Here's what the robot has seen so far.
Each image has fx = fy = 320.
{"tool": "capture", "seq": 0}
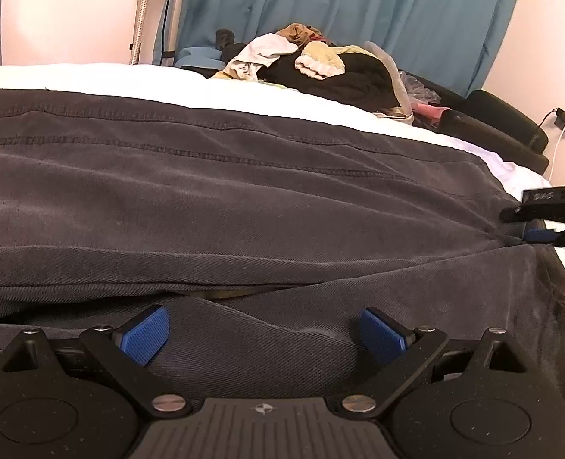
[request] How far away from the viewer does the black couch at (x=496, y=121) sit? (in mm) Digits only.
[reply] 1328
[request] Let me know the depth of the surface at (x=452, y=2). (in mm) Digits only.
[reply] 1194
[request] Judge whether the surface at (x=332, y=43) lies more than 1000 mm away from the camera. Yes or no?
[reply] Yes.
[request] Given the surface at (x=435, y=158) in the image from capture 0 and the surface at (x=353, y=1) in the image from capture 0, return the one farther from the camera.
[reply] surface at (x=353, y=1) in the image from capture 0
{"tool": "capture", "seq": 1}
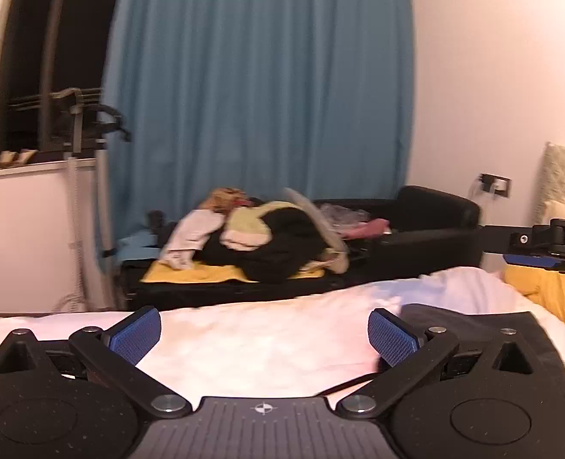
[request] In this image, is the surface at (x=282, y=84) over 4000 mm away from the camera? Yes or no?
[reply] No.
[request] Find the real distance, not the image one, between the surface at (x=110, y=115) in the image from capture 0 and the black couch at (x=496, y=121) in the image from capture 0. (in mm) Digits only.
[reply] 1715
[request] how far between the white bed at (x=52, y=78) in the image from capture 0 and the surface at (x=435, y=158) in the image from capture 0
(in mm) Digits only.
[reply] 567
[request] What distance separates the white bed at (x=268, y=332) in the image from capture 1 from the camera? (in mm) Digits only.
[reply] 524
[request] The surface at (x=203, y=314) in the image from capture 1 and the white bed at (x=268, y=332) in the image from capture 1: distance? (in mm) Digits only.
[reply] 125
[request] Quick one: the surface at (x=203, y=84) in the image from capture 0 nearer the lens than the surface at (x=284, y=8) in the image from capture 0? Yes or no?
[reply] Yes.
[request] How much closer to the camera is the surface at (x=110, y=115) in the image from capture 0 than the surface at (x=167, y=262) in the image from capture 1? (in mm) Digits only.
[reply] 839
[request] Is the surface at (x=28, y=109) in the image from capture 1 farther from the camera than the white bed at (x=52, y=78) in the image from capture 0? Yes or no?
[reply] Yes.
